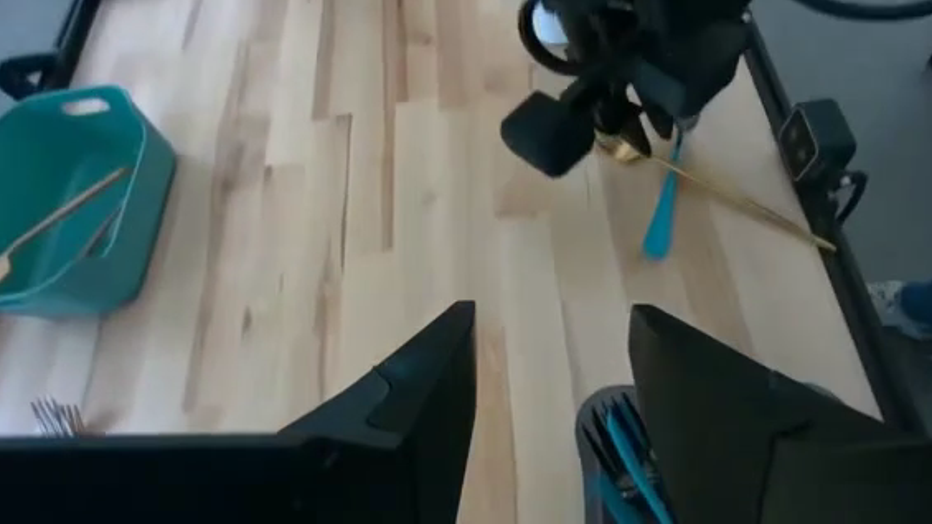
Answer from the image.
In the gripper's forward direction, the gap from the tips to the stray teal utensil at (660,226) measures 28.8 centimeters.
Laterally, the stray teal utensil at (660,226) lies away from the gripper tips by 10.7 centimeters to the right.
